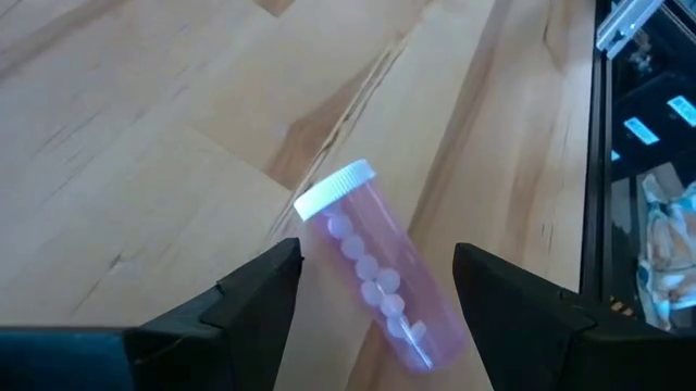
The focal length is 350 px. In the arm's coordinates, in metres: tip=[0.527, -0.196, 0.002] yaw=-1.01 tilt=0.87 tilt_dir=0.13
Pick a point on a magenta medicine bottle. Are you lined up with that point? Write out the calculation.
Magenta medicine bottle: at (380, 270)
Where the gripper would land, going straight down: (380, 260)
Error right in the image ≈ 0.001 m
Error up in the image ≈ -0.003 m
Image right, in the arm's axes = (cos(yaw), sin(yaw)) = (cos(-1.01), sin(-1.01)) = (0.532, -0.847)
Image up, in the arm's axes = (-sin(yaw), cos(yaw)) = (0.847, 0.532)
Move = error right × image right + error up × image up = 0.001 × (0.532, -0.847) + (-0.003) × (0.847, 0.532) = (-0.002, -0.002) m
Target = tip + move = (0.527, -0.196) + (-0.002, -0.002) = (0.525, -0.198) m
Length of the move = √((-0.002)² + (-0.002)²) = 0.003 m
Lined up (within 0.02 m)? 0.003 < 0.02, so yes
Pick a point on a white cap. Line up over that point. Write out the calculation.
White cap: at (338, 190)
Where the gripper would land, going straight down: (380, 260)
Error right in the image ≈ -0.020 m
Error up in the image ≈ 0.015 m
Image right, in the arm's axes = (cos(yaw), sin(yaw)) = (cos(-1.01), sin(-1.01)) = (0.532, -0.847)
Image up, in the arm's axes = (-sin(yaw), cos(yaw)) = (0.847, 0.532)
Move = error right × image right + error up × image up = -0.020 × (0.532, -0.847) + 0.015 × (0.847, 0.532) = (0.002, 0.025) m
Target = tip + move = (0.527, -0.196) + (0.002, 0.025) = (0.529, -0.171) m
Length of the move = √(0.002² + 0.025²) = 0.025 m
Lined up to begin with (within 0.02 m)? 0.025 ≥ 0.02, so no
